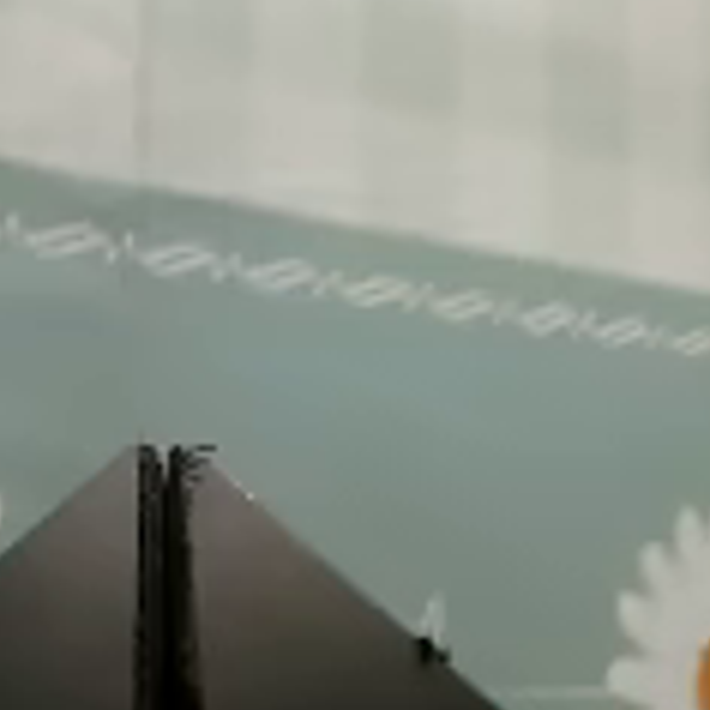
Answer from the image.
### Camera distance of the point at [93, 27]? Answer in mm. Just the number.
391

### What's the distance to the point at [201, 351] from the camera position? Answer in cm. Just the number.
40

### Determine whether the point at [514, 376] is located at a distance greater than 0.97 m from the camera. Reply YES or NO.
NO

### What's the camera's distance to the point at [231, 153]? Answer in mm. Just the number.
415

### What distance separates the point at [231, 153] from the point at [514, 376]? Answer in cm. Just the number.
12

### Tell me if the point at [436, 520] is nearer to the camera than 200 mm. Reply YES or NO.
NO

